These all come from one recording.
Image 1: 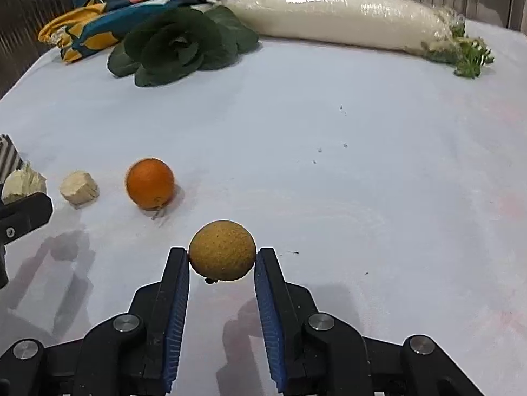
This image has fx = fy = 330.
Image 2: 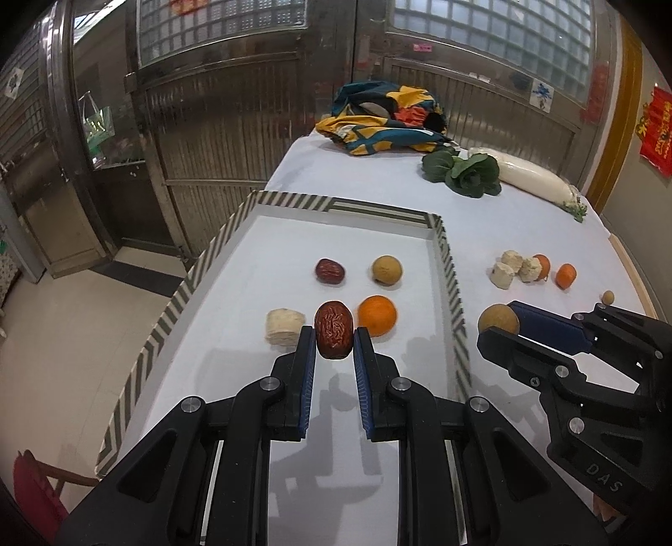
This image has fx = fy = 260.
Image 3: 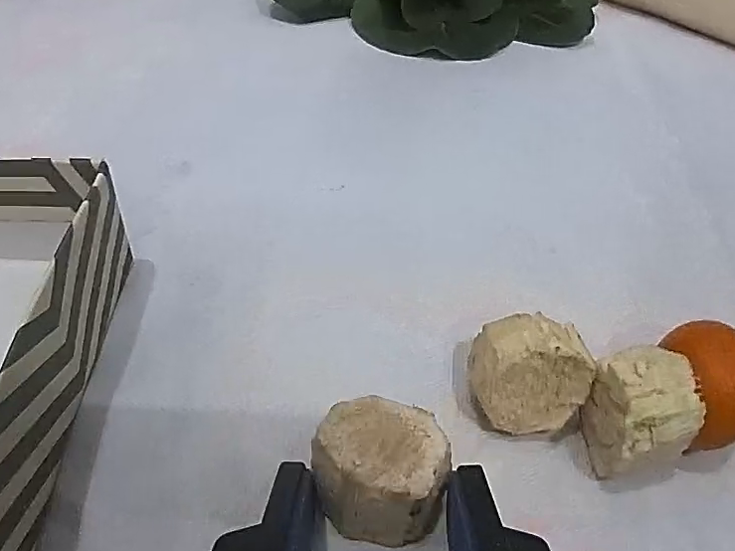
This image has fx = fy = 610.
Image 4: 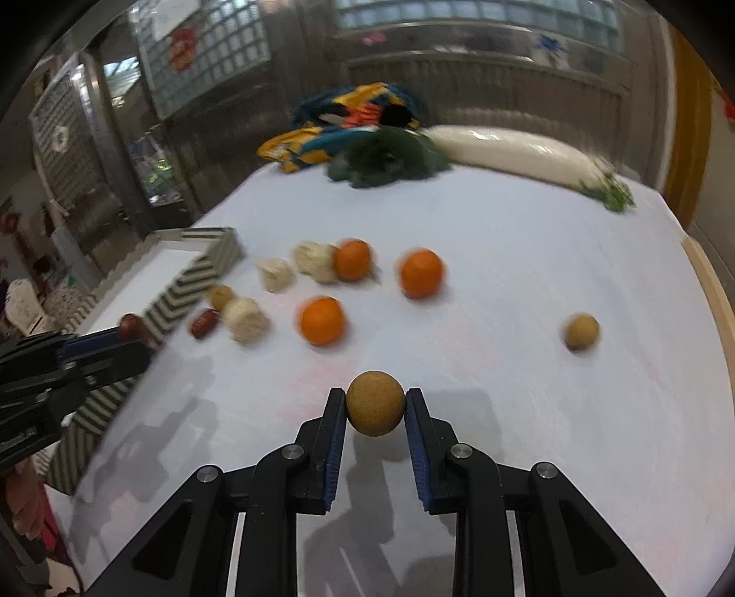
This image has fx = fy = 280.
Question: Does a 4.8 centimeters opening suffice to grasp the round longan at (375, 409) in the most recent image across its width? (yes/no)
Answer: yes

